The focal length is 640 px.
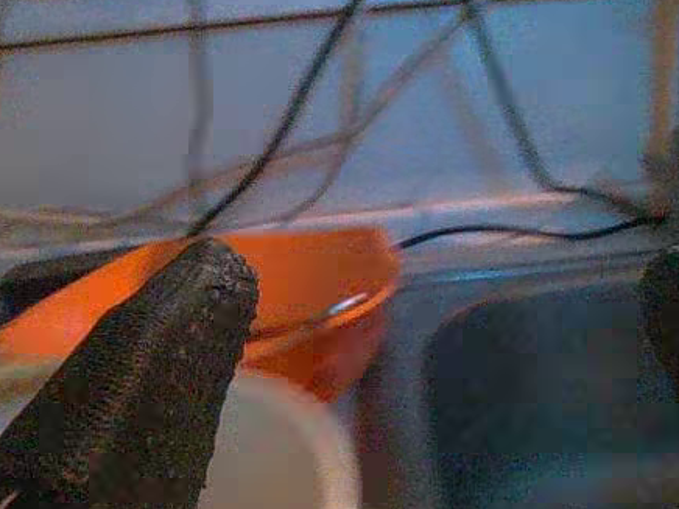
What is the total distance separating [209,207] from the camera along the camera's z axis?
505 mm

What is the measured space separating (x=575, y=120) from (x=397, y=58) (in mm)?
145

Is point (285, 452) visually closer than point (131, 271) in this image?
Yes

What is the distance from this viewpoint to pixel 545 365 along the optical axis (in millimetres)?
446

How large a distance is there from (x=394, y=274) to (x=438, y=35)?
214mm

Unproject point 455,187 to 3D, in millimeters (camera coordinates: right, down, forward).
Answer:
(92, -53, 499)

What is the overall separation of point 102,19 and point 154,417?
0.457 metres

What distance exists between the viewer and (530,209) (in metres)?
0.498

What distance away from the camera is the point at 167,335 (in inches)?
2.97

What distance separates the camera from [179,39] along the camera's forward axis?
46.6 centimetres

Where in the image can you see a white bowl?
[263, 494]

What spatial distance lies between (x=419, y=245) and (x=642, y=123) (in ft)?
0.648

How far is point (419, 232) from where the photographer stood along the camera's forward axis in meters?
0.514

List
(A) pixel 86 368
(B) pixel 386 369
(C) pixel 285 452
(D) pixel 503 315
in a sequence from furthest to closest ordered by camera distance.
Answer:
(D) pixel 503 315, (B) pixel 386 369, (C) pixel 285 452, (A) pixel 86 368

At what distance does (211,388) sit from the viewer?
8.6cm

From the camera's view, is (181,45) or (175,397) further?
(181,45)

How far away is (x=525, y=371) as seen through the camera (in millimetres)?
444

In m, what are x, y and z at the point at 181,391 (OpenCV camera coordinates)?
(-0.019, 0.016, 0.078)
